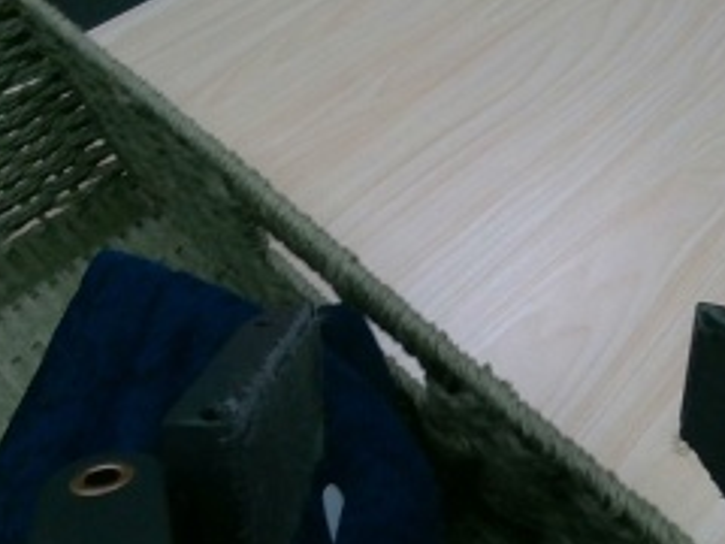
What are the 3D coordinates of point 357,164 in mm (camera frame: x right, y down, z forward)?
(-1, -58, 362)

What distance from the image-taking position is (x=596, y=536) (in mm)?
152

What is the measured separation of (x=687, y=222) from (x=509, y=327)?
114mm

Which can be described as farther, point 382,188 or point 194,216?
point 382,188

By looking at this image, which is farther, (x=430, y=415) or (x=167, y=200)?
(x=167, y=200)

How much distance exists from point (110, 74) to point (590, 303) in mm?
217

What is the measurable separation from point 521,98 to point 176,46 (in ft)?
0.712

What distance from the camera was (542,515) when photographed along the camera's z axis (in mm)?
175

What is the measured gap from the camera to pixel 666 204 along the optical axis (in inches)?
12.85

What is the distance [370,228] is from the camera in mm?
337

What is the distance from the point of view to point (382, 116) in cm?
38.2

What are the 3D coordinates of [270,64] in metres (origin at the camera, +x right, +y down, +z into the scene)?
(-0.054, -0.125, 0.417)

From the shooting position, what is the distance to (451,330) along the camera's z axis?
29.7 cm

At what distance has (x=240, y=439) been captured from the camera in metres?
0.070

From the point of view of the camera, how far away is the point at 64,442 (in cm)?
18.5

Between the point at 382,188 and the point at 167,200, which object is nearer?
the point at 167,200

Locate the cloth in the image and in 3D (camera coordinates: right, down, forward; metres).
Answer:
[137, 355], at (-0.061, 0.023, 0.188)

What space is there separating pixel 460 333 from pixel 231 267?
10.5 cm
